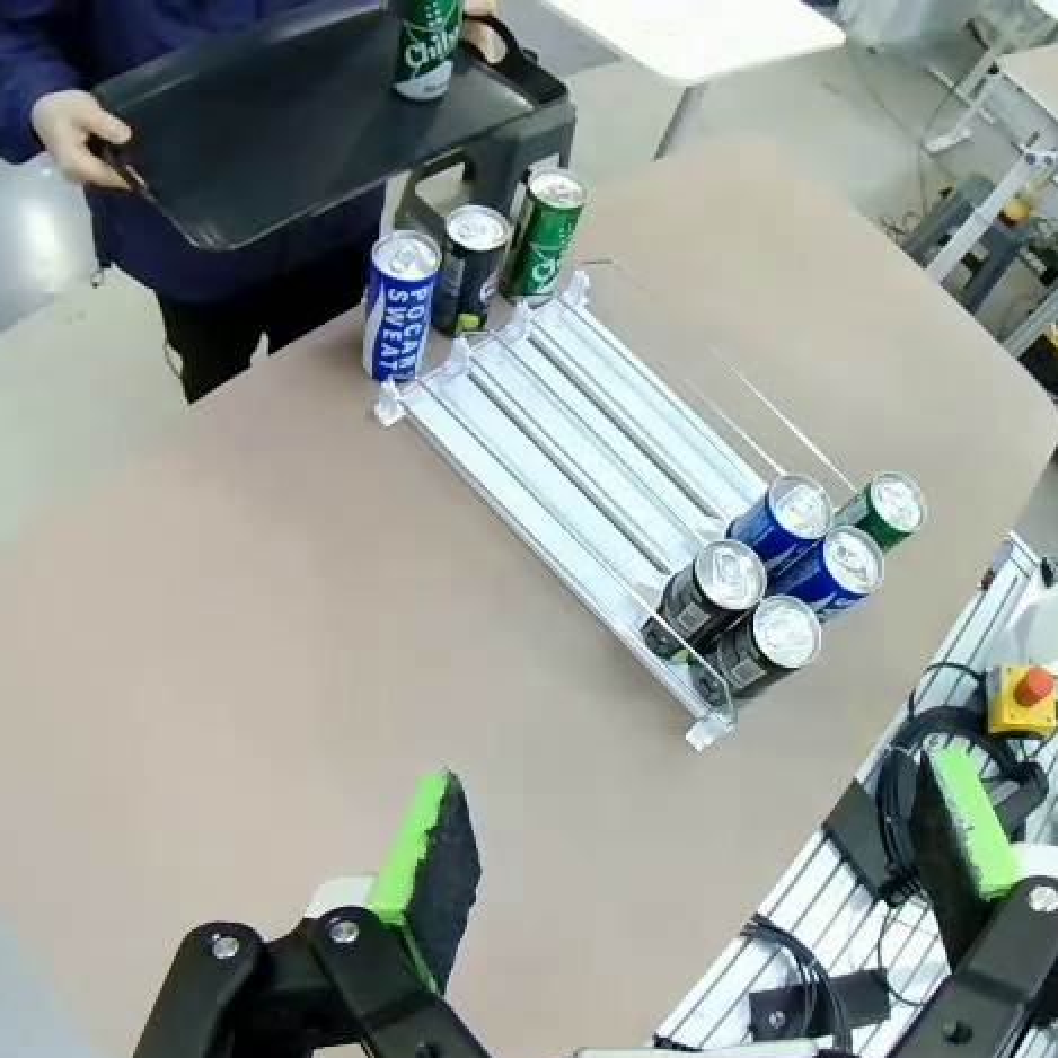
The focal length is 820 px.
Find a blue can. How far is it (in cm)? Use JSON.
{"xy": [783, 524], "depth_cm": 55.5}
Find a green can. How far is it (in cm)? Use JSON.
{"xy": [553, 204], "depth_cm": 63.0}
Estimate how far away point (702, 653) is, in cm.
60.7
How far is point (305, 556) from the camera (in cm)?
58.0
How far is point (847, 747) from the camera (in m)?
0.664
